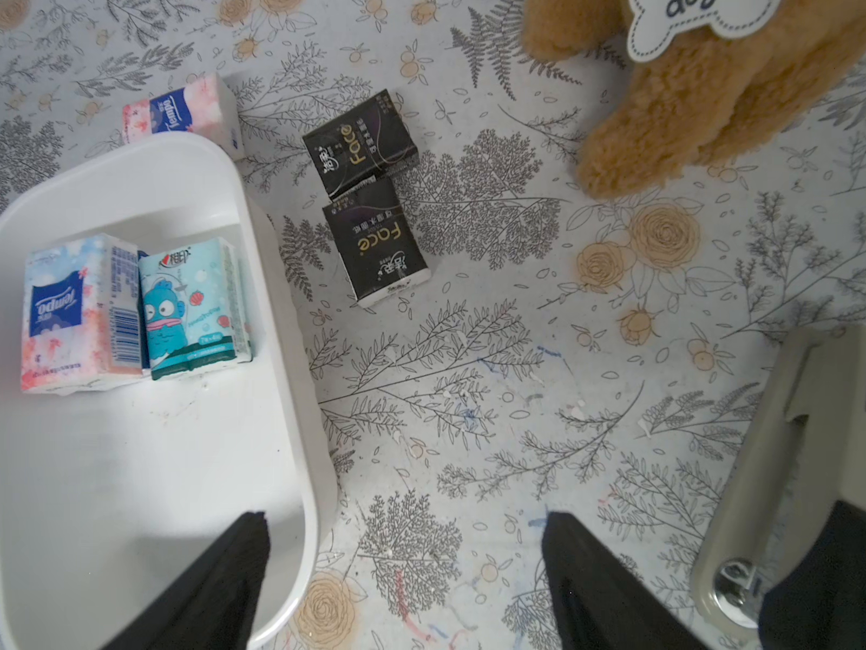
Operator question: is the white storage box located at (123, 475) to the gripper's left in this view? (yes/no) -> Yes
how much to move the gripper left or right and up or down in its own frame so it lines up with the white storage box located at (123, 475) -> 184 millimetres left / 99 millimetres down
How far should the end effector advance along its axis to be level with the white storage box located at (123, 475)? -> 106 millimetres
